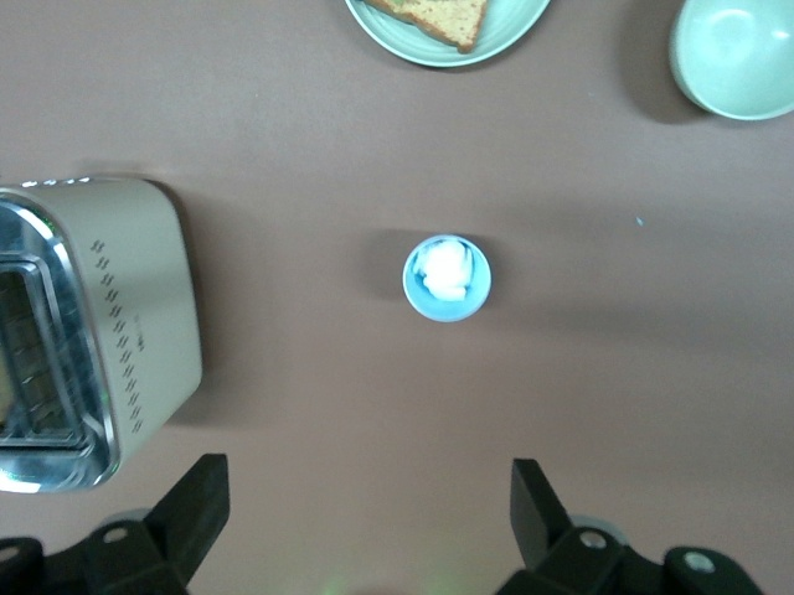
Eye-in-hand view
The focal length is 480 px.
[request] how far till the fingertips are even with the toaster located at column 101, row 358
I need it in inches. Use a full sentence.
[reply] Ignoring sideways offset, the toaster located at column 101, row 358 is ahead of the fingertips along the tool axis by 8.0 in.
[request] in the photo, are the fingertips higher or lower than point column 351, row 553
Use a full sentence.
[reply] In the photo, the fingertips appear higher than point column 351, row 553.
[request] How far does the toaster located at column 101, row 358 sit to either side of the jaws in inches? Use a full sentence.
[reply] Lining my fingers up with the toaster located at column 101, row 358 takes a sideways move of 8.7 in to the left.
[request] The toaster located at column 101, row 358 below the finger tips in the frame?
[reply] No.
